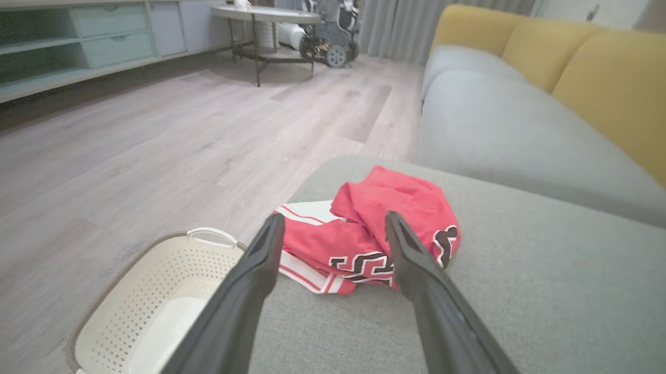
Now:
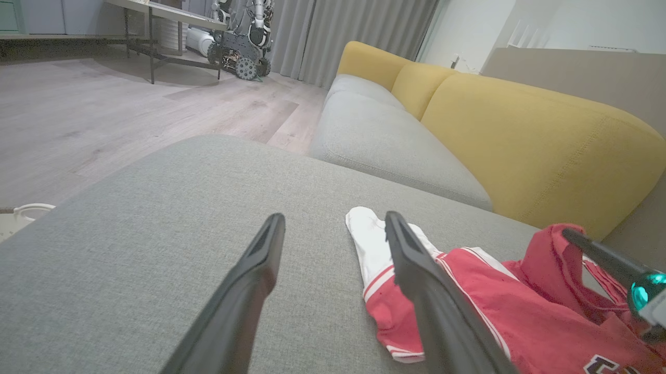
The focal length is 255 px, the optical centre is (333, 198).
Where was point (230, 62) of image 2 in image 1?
[321, 52]
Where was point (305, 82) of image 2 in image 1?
[395, 60]
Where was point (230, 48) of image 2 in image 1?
[320, 37]
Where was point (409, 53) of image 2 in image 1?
[521, 4]
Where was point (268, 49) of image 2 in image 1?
[357, 30]
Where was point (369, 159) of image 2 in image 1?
[517, 167]
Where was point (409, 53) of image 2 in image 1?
[522, 4]
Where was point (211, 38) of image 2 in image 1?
[302, 30]
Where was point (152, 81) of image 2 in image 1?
[258, 84]
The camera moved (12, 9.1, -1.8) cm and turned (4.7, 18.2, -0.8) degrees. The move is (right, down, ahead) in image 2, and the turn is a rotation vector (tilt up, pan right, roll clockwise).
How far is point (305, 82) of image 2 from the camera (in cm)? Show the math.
Match in image 1: (395, 60)
Lens distortion: small
Without the rotation = (395, 60) rotated by (-4.7, -18.2, 0.8) degrees = (314, 89)
Parallax in x = 314 - 305 = 9 px, too small to triangulate
Depth: about 351.1 cm
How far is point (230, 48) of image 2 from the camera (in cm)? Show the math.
Match in image 1: (320, 37)
Lens distortion: small
Without the rotation = (320, 37) rotated by (-4.7, -18.2, 0.8) degrees = (239, 55)
Parallax in x = 239 - 230 = 9 px, too small to triangulate
Depth: about 259.3 cm
